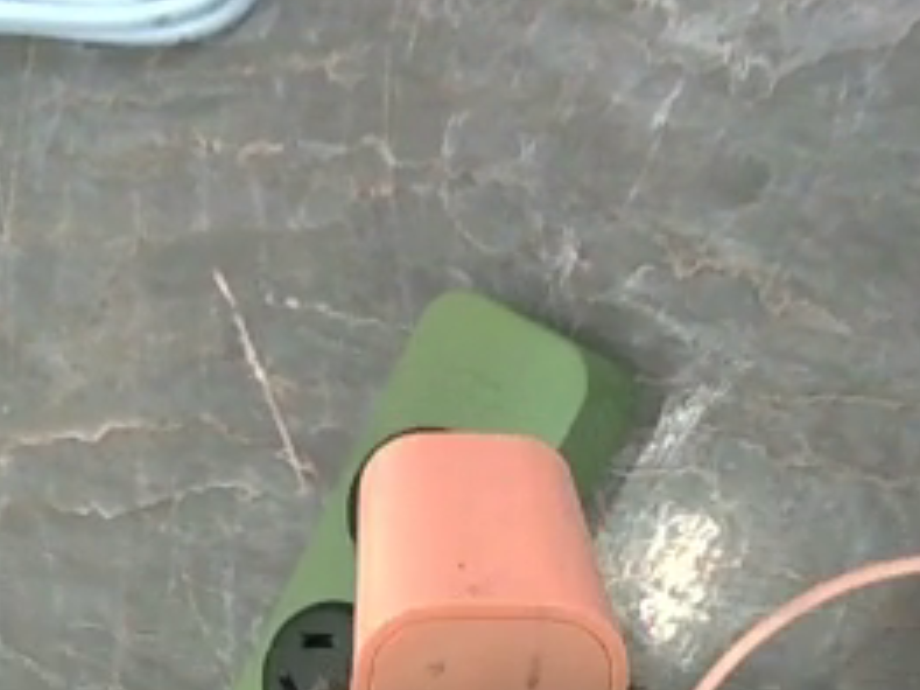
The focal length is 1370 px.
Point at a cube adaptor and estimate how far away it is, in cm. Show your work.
Pixel: (487, 628)
Opposite edges: (355, 686), (624, 686)
Size in the image = 624 - 355 = 269 px
True size ≈ 2.6 cm
Depth = focal length · true size / size in the image = 1370 · 2.6 / 269 = 13.2 cm
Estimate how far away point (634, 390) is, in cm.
31.8
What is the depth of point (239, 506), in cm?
36.1
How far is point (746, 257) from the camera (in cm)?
31.0
